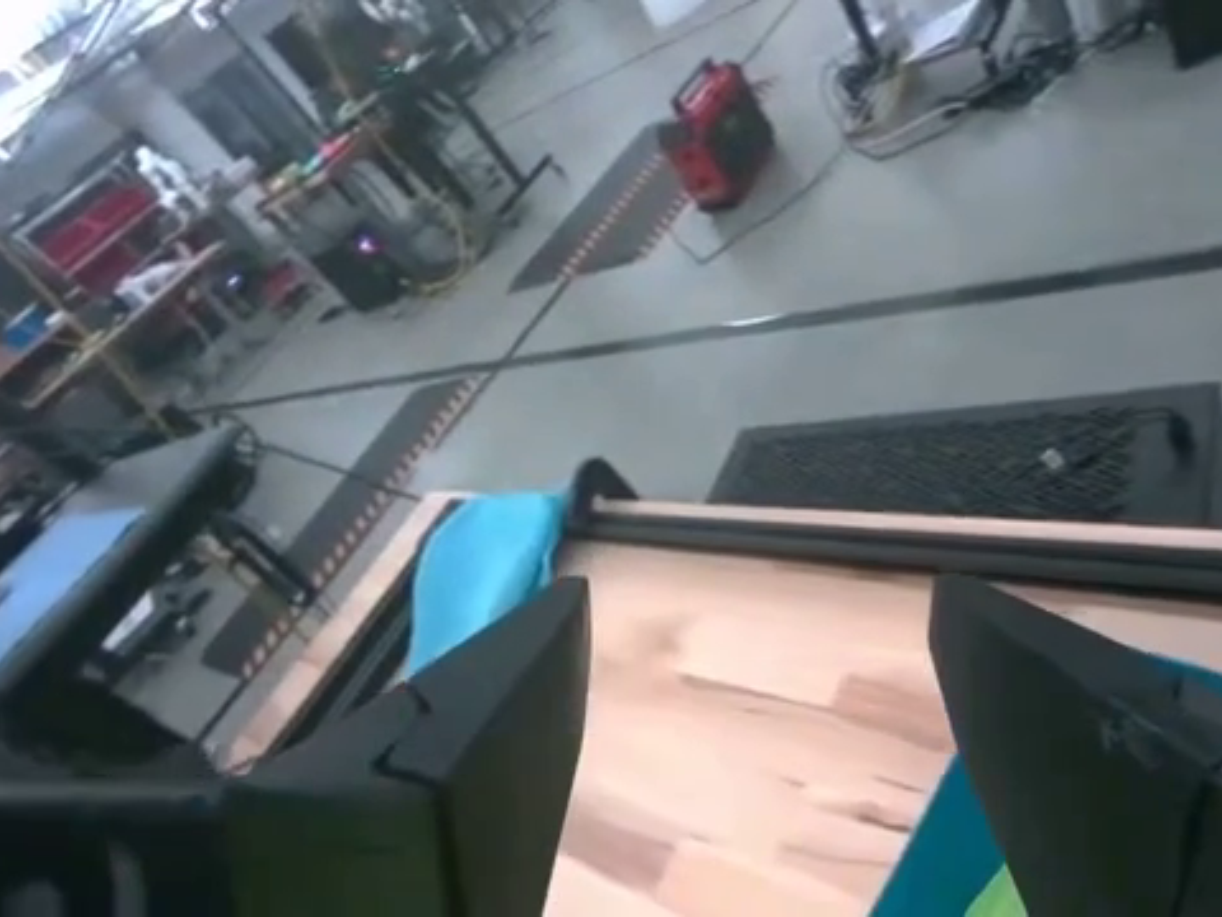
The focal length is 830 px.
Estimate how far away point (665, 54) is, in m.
4.522
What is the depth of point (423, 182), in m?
4.311
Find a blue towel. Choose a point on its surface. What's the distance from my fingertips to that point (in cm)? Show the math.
Where the fingertips would meet: pixel (762, 603), depth ≈ 10.9 cm
Blue towel: pixel (484, 571), depth ≈ 72.1 cm
Ahead = object depth - fingertip depth = 72.1 - 10.9 = 61.2 cm
Right of the fingertips ≈ -18.2 cm
Down from the fingertips ≈ 7.7 cm
Straight-line distance = √(ahead² + right² + down²) = √(61.2² + (-18.2)² + 7.7²) = 64.3 cm
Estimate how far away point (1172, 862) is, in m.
0.062
